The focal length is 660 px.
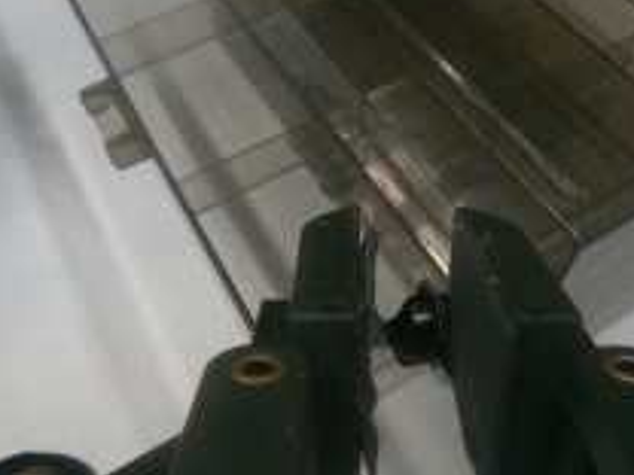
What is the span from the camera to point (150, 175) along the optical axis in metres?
0.30

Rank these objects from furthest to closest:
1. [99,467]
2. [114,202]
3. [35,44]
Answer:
[35,44] → [114,202] → [99,467]

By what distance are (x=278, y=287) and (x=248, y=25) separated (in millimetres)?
111

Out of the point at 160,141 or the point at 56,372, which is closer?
the point at 56,372

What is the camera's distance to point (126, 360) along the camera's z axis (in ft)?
0.83

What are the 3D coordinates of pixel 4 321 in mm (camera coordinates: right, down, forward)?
(-122, 33, 265)

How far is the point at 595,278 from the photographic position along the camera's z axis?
0.18 m

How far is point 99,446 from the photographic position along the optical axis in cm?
23.7

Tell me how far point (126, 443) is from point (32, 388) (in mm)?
43

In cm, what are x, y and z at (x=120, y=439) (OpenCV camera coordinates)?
(-6.9, 7.2, 23.8)

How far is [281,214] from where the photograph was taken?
289mm

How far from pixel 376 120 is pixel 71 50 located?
0.21 m

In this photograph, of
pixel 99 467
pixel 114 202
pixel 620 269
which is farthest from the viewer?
pixel 114 202

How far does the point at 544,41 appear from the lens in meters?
0.22

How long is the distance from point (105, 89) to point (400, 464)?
0.16 m

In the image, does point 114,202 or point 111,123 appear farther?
point 114,202

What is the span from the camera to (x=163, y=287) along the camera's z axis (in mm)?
271

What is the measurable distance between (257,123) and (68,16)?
0.13 meters

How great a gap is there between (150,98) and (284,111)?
75mm

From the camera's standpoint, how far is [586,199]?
6.35 inches

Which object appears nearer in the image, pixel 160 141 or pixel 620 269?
pixel 620 269

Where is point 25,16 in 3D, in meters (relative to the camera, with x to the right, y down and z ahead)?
(-0.159, -0.121, 0.365)

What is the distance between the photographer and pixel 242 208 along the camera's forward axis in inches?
11.48
